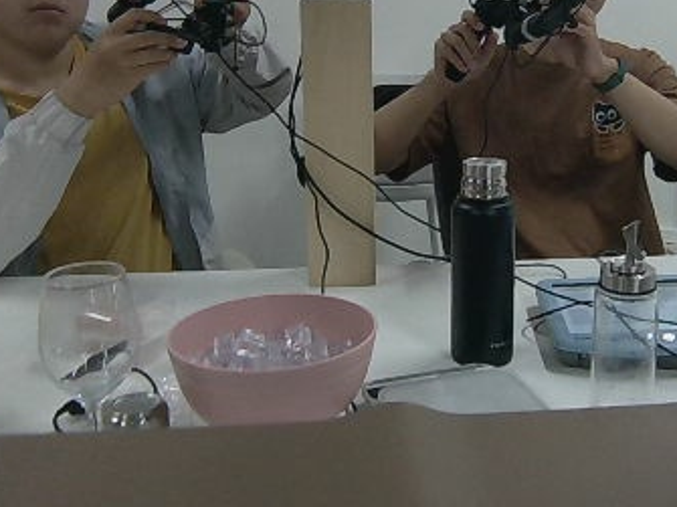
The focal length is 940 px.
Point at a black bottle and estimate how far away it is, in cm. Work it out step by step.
Location: (481, 211)
Opposite edges: (451, 261), (512, 261)
Span in the image = 512 − 451 = 61 px
True span ≈ 6.6 cm
Distance from the camera = focal length × true span / span in the image = 940 × 6.6 / 61 = 101.7 cm
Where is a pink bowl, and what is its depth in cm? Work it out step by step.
Location: (306, 392)
Opposite edges: (170, 359), (368, 359)
Span in the image = 368 − 170 = 198 px
True span ≈ 17.3 cm
Distance from the camera = focal length × true span / span in the image = 940 × 17.3 / 198 = 82.1 cm
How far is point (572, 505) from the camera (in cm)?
58.4
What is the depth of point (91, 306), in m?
0.726
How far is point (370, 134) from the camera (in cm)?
126.7
